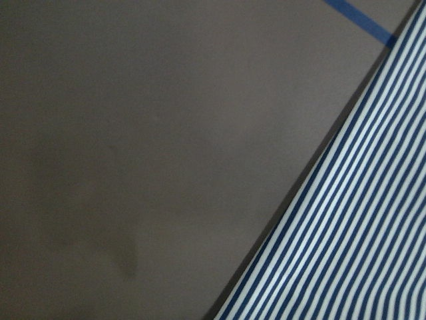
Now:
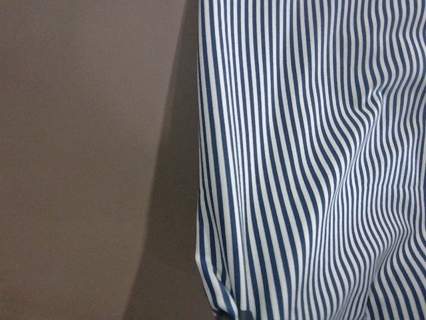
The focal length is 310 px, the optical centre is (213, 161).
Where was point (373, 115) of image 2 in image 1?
out of view
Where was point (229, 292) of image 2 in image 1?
out of view
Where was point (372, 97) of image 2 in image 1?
out of view
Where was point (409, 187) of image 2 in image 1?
out of view
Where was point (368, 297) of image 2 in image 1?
out of view
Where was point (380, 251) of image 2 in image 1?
out of view
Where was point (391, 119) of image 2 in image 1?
out of view
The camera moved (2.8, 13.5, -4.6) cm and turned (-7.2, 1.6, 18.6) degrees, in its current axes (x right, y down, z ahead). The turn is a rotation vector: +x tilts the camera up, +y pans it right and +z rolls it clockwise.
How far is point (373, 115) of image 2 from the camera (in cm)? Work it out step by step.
Same point in image 1: out of view, so can't triangulate
Depth ~ 25.4 cm
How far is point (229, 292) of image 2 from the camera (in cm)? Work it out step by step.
Same point in image 1: out of view, so can't triangulate
Depth ~ 17.0 cm
